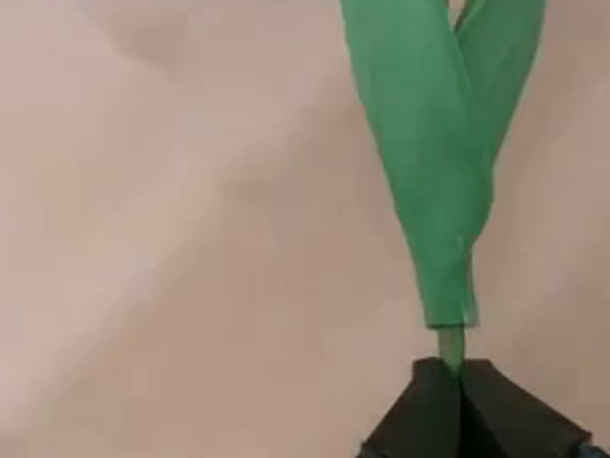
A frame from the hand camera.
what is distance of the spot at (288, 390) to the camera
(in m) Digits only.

0.162

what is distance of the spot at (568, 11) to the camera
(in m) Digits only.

0.169

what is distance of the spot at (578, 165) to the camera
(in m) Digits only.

0.158

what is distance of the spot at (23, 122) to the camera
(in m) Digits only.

0.203

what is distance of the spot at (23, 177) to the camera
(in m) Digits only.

0.198

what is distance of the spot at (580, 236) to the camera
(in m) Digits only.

0.153

